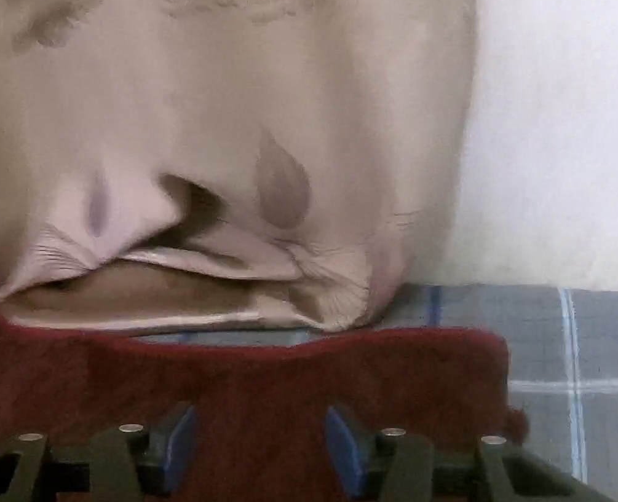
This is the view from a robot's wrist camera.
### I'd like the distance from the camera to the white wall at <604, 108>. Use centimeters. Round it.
Roughly 26 centimeters.

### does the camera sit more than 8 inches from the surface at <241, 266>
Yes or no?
yes

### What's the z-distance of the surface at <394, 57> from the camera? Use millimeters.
It's 266 millimeters away.

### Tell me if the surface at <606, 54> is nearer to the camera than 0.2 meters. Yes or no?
no

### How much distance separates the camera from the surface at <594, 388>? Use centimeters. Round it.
Close to 24 centimeters.

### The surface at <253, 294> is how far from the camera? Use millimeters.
It's roughly 390 millimeters from the lens.

